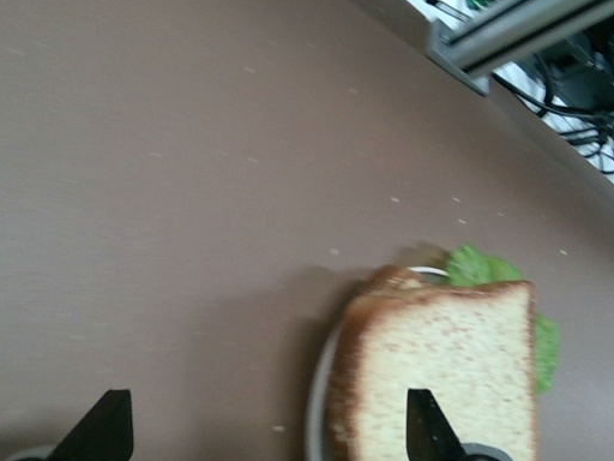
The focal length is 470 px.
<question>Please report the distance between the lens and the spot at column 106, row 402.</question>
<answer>0.137 m</answer>
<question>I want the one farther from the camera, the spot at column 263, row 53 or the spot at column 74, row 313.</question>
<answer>The spot at column 263, row 53</answer>
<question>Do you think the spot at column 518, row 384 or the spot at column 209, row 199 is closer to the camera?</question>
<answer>The spot at column 209, row 199</answer>
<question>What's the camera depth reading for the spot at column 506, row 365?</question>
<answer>0.303 m</answer>
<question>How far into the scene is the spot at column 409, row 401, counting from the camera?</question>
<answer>0.142 m</answer>
